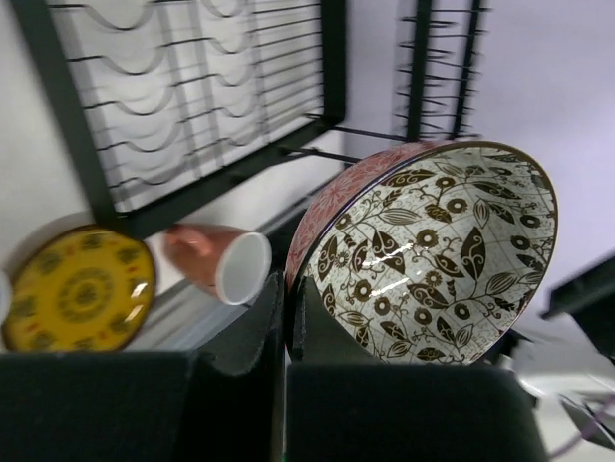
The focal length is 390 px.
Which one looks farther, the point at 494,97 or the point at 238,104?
the point at 494,97

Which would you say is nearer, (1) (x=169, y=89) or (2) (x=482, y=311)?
(2) (x=482, y=311)

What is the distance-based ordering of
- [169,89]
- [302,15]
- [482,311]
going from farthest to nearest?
[302,15], [169,89], [482,311]

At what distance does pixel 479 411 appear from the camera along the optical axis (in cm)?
3.0

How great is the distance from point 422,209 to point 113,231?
272 mm

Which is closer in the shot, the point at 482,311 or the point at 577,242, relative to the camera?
the point at 482,311

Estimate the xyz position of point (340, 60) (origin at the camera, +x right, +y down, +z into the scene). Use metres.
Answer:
(0.048, -0.249, 0.572)

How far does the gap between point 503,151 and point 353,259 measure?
0.08 meters

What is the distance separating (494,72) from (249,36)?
405mm

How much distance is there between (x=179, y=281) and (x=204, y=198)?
13.4 centimetres

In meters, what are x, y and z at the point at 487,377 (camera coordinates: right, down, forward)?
(0.015, 0.012, 0.032)

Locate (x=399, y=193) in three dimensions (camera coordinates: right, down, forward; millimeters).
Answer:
(41, -17, 175)

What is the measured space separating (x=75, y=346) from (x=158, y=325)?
10.4cm

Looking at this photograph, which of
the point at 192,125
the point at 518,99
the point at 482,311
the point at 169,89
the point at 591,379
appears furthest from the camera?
the point at 518,99

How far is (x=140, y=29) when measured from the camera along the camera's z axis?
340 millimetres

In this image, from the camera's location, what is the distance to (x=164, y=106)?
1.253ft

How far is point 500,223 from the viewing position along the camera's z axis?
0.572 ft

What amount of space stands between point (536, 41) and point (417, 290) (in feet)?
1.86

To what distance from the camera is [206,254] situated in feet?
1.30

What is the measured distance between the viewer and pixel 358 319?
0.19 metres

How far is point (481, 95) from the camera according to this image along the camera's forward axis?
0.65 m

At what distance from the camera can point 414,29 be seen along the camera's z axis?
0.31m

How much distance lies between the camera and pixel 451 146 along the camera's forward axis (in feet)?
0.44
